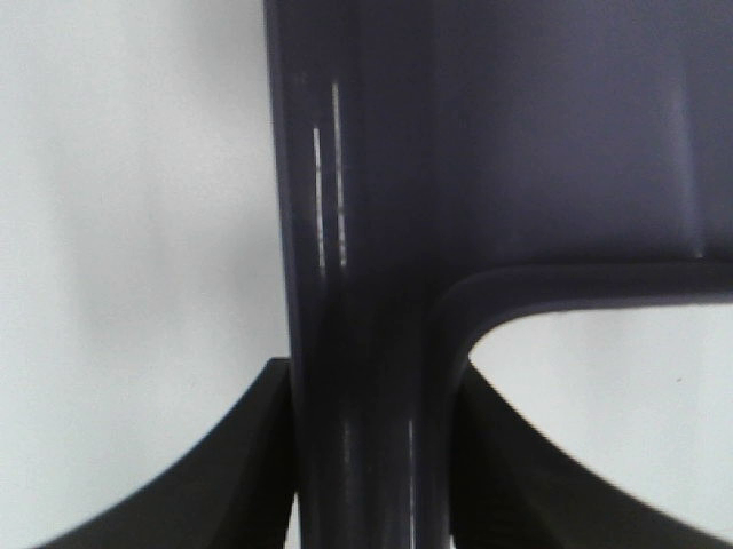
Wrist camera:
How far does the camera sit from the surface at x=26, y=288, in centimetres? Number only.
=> 17.4
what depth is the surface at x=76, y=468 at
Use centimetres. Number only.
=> 18.9
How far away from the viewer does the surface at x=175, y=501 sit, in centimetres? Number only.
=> 6.9
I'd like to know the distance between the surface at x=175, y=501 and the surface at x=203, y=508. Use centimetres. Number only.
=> 0.4
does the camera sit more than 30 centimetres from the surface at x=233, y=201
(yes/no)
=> no
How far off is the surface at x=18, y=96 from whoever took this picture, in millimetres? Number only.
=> 162
